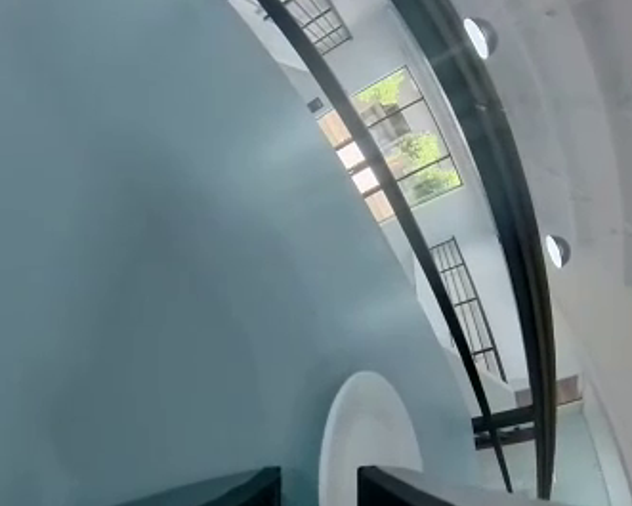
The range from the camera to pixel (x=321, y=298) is 19.9 cm.
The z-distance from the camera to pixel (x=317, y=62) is 48.4 cm.
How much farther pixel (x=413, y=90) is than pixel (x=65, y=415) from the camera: 607.7 cm.
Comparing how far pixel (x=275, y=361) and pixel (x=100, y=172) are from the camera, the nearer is pixel (x=100, y=172).
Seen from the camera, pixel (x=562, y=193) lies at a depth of 459.0 cm.
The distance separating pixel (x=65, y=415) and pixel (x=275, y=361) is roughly 9.3 cm.
